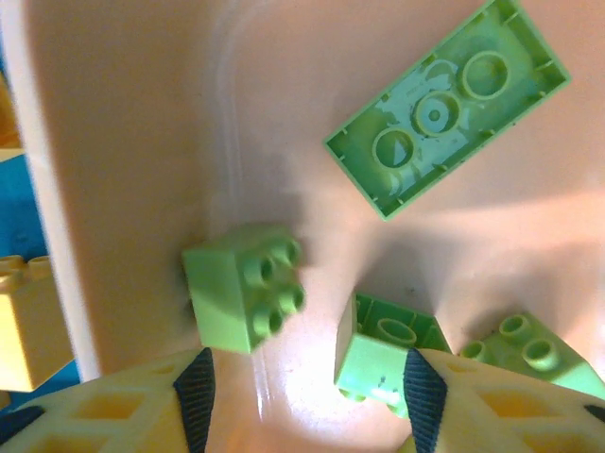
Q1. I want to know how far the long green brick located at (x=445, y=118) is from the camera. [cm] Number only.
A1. 11.1

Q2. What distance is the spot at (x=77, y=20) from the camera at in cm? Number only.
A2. 7.2

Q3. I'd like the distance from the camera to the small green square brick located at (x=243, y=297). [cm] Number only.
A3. 10.4

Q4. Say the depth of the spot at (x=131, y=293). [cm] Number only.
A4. 9.1

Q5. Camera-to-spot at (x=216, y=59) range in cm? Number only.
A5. 12.1

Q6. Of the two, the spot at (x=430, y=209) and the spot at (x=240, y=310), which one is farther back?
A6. spot at (x=430, y=209)

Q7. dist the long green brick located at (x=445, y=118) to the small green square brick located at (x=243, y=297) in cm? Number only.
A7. 8.0

